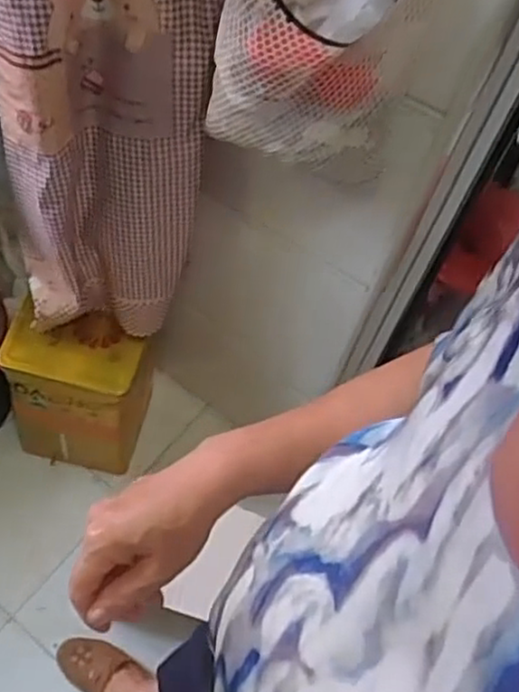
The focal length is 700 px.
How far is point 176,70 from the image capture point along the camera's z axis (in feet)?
2.74

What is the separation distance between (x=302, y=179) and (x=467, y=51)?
214 mm

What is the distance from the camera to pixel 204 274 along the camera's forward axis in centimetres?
114.8

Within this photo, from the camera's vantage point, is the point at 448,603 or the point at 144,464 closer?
the point at 448,603

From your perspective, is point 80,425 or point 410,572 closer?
point 410,572

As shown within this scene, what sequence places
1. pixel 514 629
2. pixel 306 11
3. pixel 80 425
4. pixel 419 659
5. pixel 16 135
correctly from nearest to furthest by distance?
pixel 514 629
pixel 419 659
pixel 306 11
pixel 16 135
pixel 80 425

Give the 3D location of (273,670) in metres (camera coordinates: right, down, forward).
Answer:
(0.005, 0.142, 0.316)

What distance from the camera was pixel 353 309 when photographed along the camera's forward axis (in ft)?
3.61

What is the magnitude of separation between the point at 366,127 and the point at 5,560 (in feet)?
3.28

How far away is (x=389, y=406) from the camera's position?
0.48 m

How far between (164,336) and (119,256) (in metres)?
0.20

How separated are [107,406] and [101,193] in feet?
1.31

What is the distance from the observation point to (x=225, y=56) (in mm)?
729

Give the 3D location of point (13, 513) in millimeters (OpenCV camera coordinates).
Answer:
(-477, 323, 1320)

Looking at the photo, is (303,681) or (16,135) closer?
(303,681)

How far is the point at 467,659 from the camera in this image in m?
0.26

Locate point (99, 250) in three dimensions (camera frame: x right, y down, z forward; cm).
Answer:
(-24.5, -14.6, 104.4)

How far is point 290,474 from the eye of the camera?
1.537 feet

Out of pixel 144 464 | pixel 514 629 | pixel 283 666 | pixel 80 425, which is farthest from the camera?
pixel 144 464

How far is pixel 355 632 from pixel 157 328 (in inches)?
35.58

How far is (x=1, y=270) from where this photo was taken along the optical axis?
1.39 meters

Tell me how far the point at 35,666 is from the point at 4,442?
1.420 feet

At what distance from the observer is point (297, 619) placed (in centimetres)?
31.8
